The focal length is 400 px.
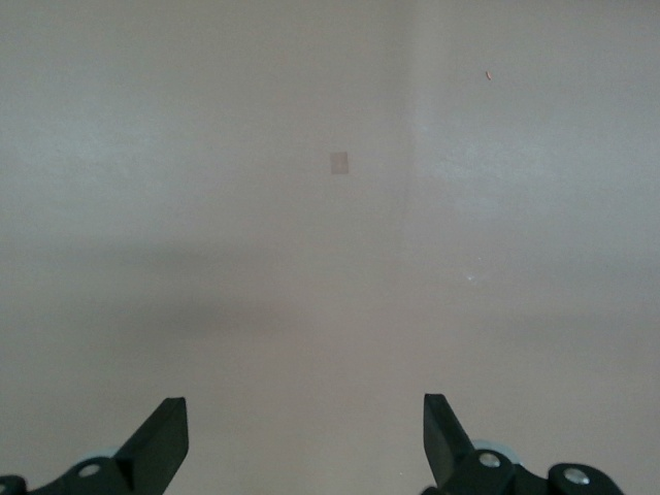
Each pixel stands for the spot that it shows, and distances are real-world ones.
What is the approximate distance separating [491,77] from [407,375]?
43.6cm

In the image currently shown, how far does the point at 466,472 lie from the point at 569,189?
56.3 cm

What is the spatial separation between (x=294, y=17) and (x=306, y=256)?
31.9 cm

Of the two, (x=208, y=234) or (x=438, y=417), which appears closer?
(x=438, y=417)

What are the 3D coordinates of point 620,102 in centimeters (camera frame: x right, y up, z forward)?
(39.4, 20.5, 54.3)

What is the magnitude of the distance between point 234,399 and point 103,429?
0.673 ft

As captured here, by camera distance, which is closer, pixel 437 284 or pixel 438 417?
pixel 438 417

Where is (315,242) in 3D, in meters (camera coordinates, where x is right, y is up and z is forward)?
(-0.026, 0.013, 0.564)

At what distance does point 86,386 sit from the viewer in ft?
1.931

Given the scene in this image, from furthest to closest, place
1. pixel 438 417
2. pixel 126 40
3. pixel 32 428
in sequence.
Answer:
1. pixel 32 428
2. pixel 126 40
3. pixel 438 417

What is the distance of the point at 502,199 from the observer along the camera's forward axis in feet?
1.834

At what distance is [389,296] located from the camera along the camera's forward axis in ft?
1.889

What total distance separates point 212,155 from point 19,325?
378mm

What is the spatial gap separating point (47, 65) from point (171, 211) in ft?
0.814

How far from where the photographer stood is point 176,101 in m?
0.535

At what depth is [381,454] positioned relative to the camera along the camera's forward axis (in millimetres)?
609

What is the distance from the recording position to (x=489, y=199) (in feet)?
1.833

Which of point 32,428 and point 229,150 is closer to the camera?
point 229,150

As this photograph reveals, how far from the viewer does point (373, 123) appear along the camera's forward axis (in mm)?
542

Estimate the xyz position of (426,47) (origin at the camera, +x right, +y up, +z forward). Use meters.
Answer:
(0.124, 0.272, 0.530)

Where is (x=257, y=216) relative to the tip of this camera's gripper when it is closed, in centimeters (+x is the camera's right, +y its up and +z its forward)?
(-9.5, 11.2, 39.3)

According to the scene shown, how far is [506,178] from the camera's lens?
55.5 cm

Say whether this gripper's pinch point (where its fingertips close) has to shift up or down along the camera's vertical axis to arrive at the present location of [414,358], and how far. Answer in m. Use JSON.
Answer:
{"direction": "down", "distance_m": 0.095}

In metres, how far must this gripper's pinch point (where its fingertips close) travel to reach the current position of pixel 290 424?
0.483

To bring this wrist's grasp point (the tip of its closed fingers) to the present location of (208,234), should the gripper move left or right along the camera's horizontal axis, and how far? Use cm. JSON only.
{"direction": "left", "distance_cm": 16.4}

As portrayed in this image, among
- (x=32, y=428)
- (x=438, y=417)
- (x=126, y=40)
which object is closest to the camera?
(x=438, y=417)

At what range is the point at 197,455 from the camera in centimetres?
60.6
